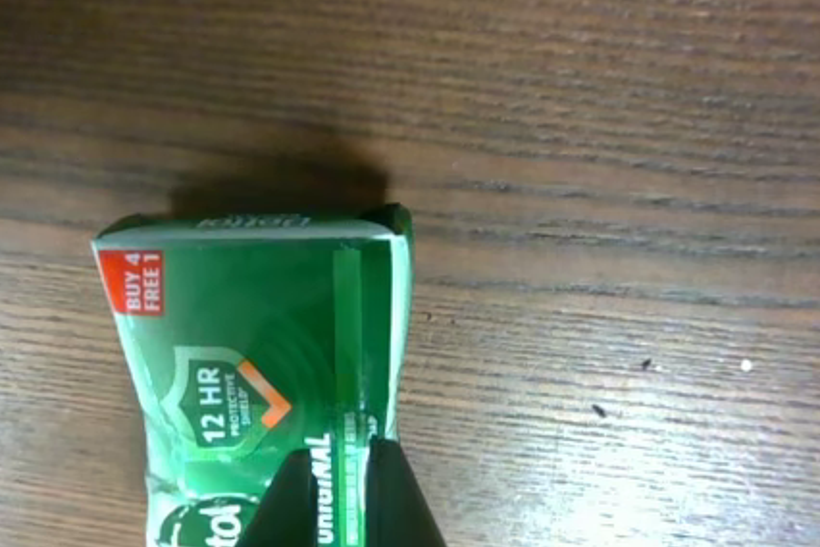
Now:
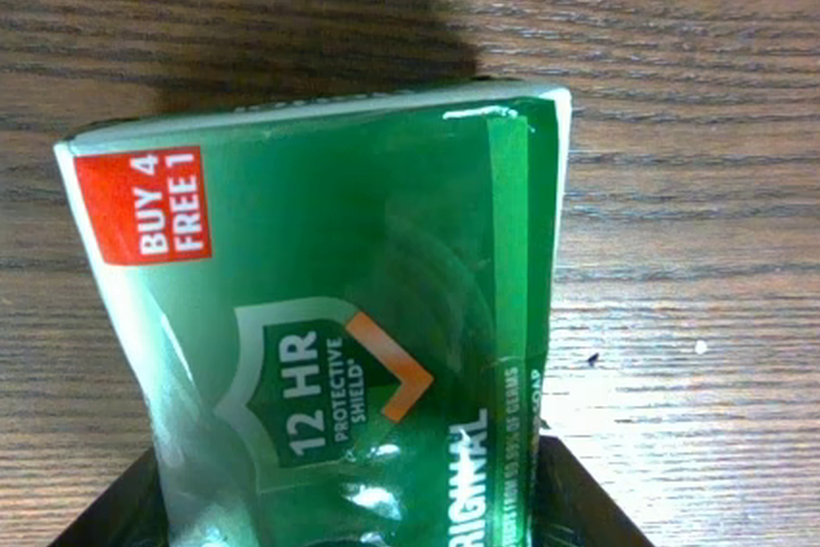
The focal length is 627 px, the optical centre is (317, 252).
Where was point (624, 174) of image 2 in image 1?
[678, 215]
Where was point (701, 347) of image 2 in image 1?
[747, 366]
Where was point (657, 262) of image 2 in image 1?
[707, 289]
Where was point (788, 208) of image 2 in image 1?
out of view
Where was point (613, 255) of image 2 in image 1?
[667, 279]
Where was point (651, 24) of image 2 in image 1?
[704, 101]
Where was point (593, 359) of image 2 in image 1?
[647, 363]
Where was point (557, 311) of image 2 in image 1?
[617, 320]
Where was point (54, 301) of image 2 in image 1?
hidden
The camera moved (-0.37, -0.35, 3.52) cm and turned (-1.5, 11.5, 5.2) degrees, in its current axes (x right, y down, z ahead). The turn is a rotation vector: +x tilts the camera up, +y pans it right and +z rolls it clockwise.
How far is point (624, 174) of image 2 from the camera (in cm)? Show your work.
In image 1: (678, 215)
Lens distortion: small
Corrected for the turn = (678, 215) rotated by (1.5, -11.5, -5.2) degrees = (522, 178)
Shift in x = 522 − 624 = -102 px
Pixels from centre = 522 − 317 = 205 px
Depth = (focal length × move right − pixels from centre × move ahead) / shift = (627 × (-0.37) − 205 × 3.52) / (-102) = (-231.99 − 721.6) / (-102) = -953.59 / (-102) = 9.3 cm
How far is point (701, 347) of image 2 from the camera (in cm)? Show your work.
In image 1: (747, 366)
Lens distortion: small
Corrected for the turn = (747, 366) rotated by (1.5, -11.5, -5.2) degrees = (588, 308)
Shift in x = 588 − 701 = -113 px
Pixels from centre = 588 − 317 = 271 px
Depth = (focal length × move right − pixels from centre × move ahead) / shift = (627 × (-0.37) − 271 × 3.52) / (-113) = (-231.99 − 953.92) / (-113) = -1185.91 / (-113) = 10.5 cm
